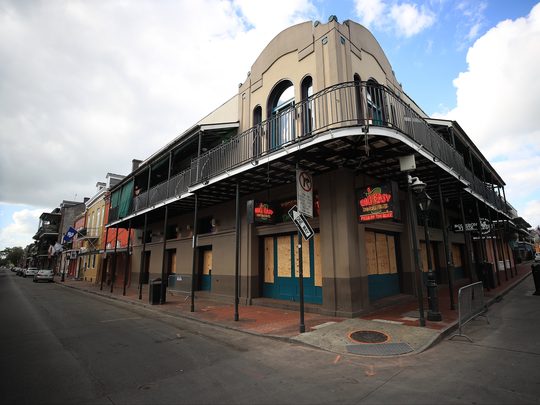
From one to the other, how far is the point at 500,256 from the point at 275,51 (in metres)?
27.6

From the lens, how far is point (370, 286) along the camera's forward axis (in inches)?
390

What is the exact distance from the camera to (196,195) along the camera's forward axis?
11.7 metres

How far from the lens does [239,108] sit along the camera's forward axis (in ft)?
44.6

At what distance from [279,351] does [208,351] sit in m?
1.49

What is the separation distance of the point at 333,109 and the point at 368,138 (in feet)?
7.36

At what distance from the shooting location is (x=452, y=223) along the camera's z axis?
16.1 m

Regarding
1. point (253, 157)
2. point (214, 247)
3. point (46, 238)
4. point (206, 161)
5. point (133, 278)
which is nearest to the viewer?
point (253, 157)

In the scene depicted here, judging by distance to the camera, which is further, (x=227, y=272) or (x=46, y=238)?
(x=46, y=238)

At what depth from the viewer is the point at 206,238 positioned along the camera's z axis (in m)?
14.3

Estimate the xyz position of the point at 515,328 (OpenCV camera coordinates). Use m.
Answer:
(6.17, 3.16, 6.92)

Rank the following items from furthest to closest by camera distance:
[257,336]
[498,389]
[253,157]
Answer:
1. [253,157]
2. [257,336]
3. [498,389]

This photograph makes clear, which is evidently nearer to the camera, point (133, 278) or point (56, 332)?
point (56, 332)

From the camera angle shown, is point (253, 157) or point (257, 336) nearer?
point (257, 336)

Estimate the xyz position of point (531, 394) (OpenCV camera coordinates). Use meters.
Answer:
(3.44, 2.52, 3.63)

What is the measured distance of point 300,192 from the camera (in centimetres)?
755

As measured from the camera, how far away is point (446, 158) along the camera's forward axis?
1060 cm

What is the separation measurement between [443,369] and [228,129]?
12.0 metres

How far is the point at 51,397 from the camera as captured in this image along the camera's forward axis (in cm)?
375

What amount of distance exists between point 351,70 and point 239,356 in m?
9.34

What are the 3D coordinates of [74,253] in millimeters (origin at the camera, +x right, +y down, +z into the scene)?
(-24561, 6335, 34594)

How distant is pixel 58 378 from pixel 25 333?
4199 millimetres

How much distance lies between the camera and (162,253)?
18.2 metres
